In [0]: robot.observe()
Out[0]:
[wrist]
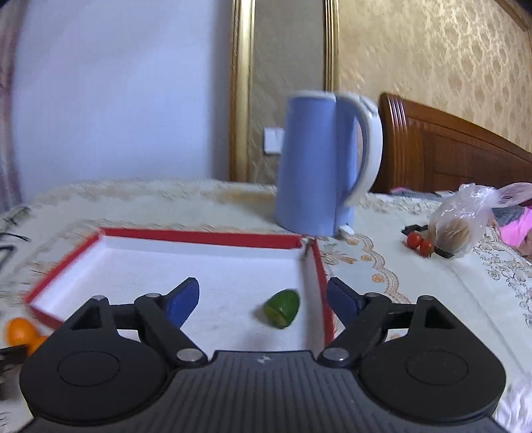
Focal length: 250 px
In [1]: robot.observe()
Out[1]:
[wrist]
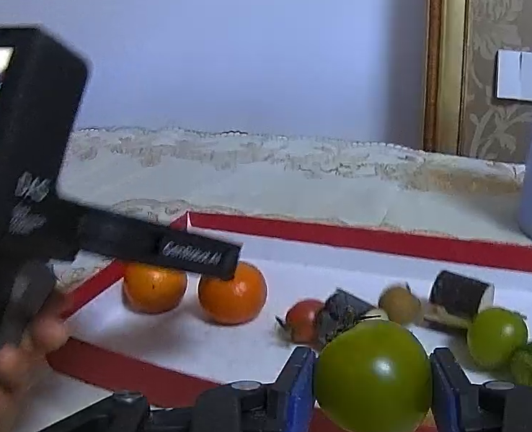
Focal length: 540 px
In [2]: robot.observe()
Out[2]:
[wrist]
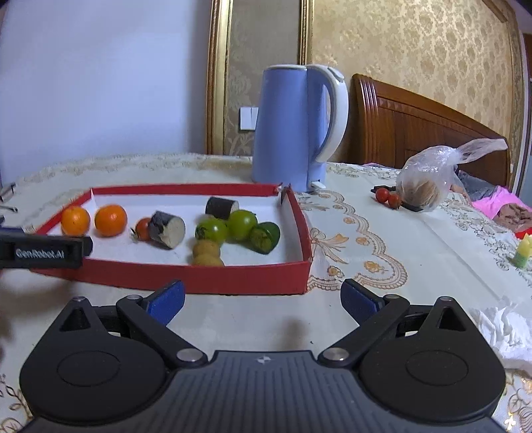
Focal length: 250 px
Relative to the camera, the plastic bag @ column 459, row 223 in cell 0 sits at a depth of thirty centimetres.
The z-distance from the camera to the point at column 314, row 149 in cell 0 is thirty-seven centimetres.
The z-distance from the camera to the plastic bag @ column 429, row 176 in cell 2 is thirty-five centimetres.
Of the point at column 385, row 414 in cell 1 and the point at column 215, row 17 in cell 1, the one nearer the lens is the point at column 385, row 414 in cell 1.
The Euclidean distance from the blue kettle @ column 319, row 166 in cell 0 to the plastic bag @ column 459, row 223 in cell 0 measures twenty-five centimetres.
